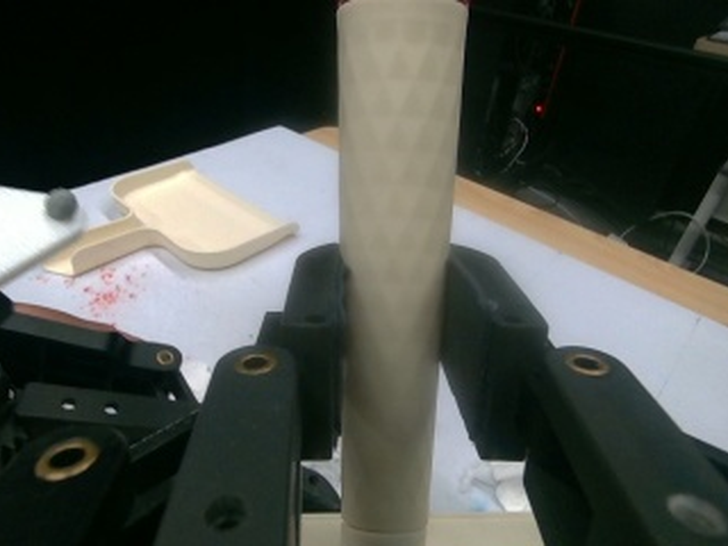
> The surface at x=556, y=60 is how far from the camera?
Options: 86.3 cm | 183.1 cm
183.1 cm
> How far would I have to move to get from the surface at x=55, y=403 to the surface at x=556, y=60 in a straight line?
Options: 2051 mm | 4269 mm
2051 mm
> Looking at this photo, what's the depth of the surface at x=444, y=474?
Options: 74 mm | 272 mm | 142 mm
272 mm
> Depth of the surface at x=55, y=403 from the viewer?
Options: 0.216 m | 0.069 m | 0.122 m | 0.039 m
0.122 m
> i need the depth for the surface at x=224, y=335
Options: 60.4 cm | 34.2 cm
34.2 cm
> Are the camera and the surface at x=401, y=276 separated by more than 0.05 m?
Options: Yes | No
Yes
